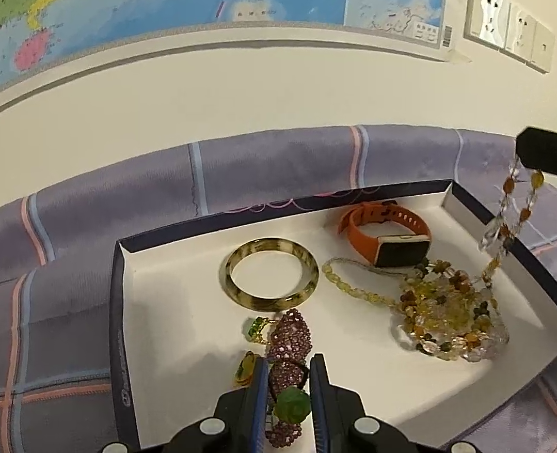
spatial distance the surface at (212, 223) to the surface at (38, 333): 151mm
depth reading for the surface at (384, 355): 165mm
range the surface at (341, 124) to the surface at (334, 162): 48mm
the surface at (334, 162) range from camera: 326mm
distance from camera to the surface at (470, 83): 350mm
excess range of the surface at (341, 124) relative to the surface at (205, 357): 172mm
